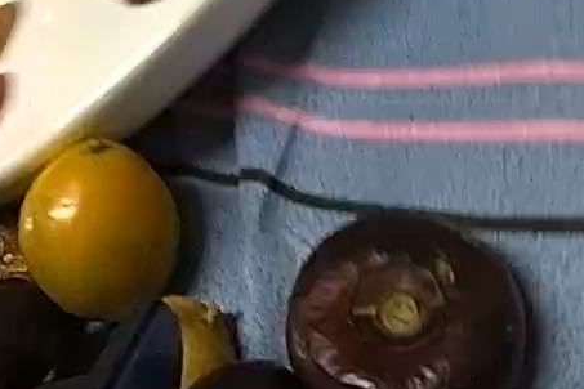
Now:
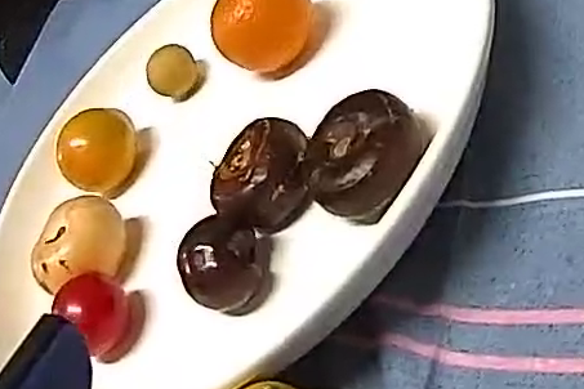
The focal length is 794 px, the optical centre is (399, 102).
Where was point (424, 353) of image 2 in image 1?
[284, 118]
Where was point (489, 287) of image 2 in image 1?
[365, 46]
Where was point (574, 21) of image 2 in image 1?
out of view
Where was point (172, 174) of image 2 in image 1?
out of view
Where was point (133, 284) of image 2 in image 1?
out of view
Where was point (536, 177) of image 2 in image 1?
out of view
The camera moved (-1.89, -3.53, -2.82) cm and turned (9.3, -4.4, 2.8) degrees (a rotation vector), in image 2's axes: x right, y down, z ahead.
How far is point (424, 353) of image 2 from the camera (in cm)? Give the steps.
In image 1: (284, 118)
Lens distortion: too large to triangulate
Depth by eye ≈ 21.5 cm
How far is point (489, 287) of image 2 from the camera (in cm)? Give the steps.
In image 1: (365, 46)
Lens distortion: small
Without the rotation = (365, 46) rotated by (-9.3, 4.4, -2.8) degrees = (427, 175)
Shift in y = 175 − 287 = -112 px
Pixels from centre = 175 − 102 = 73 px
Depth = (focal length × move down − pixels from centre × move ahead) / shift = (794 × (-3.53) − 73 × (-2.82)) / (-112) = (-2802.82 − (-205.86)) / (-112) = -2596.96 / (-112) = 23.2 cm
